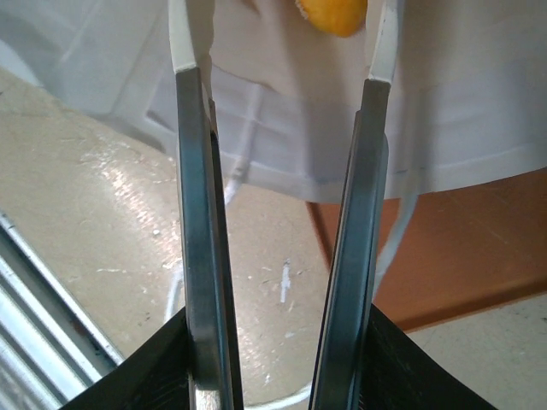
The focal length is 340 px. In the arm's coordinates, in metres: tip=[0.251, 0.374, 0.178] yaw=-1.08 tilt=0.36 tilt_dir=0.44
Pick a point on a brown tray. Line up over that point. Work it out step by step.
Brown tray: pixel (472, 255)
Where the gripper would land: (276, 217)
Offset right in the picture ≈ 0.153 m
Offset up in the picture ≈ -0.032 m
Picture right, in the arm's axes = (cos(yaw), sin(yaw)) = (cos(-1.08), sin(-1.08)) = (0.471, -0.882)
Picture up, in the arm's axes = (-sin(yaw), cos(yaw)) = (0.882, 0.471)
Move = offset right × picture right + offset up × picture up = 0.153 × (0.471, -0.882) + (-0.032) × (0.882, 0.471) = (0.044, -0.150) m
Target = tip + move = (0.251, 0.374) + (0.044, -0.150) = (0.295, 0.224) m
Length of the move = √(0.044² + (-0.150)²) = 0.156 m
Lined up before the move (within 0.02 m)? 0.156 ≥ 0.02, so no
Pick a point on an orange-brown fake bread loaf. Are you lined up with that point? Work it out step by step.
Orange-brown fake bread loaf: pixel (338, 17)
Where the gripper would land: (276, 217)
Offset right in the picture ≈ 0.038 m
Offset up in the picture ≈ 0.128 m
Picture right, in the arm's axes = (cos(yaw), sin(yaw)) = (cos(-1.08), sin(-1.08)) = (0.471, -0.882)
Picture up, in the arm's axes = (-sin(yaw), cos(yaw)) = (0.882, 0.471)
Move = offset right × picture right + offset up × picture up = 0.038 × (0.471, -0.882) + 0.128 × (0.882, 0.471) = (0.131, 0.027) m
Target = tip + move = (0.251, 0.374) + (0.131, 0.027) = (0.382, 0.401) m
Length of the move = √(0.131² + 0.027²) = 0.134 m
Lined up (within 0.02 m)? 0.134 ≥ 0.02, so no
